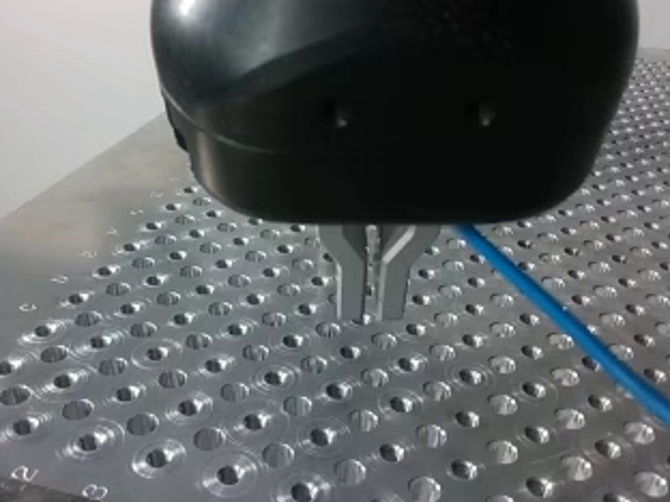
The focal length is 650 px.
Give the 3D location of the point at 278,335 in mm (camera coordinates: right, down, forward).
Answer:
(-20, 29, 225)

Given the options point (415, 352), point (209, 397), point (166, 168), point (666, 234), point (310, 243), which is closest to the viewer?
point (209, 397)

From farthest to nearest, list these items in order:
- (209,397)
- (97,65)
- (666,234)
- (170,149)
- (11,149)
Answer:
(11,149)
(97,65)
(170,149)
(666,234)
(209,397)

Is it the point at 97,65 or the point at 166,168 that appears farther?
the point at 97,65

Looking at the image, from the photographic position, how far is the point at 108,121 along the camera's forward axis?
54.71 inches

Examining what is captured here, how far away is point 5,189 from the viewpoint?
5.076 feet

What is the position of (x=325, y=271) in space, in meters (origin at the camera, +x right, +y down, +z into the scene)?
(-0.004, 0.008, 0.264)

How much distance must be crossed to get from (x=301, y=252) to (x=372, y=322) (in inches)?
2.21

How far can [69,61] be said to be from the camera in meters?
1.340

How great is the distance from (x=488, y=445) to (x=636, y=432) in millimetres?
47

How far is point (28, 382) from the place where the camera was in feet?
0.640

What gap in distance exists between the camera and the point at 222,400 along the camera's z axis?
0.640 feet

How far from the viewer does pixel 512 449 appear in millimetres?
186

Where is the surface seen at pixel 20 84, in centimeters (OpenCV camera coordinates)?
(-66.9, -35.3, 139.4)

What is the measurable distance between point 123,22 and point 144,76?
4.12 inches

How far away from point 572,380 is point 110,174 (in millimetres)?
236

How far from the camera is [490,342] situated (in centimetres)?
23.0

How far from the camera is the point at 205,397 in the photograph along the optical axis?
0.195m

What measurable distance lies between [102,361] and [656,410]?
171 millimetres

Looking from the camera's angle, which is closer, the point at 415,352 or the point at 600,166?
the point at 415,352

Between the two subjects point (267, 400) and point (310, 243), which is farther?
point (310, 243)

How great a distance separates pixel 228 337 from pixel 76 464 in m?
0.066

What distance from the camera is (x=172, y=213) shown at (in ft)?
0.977
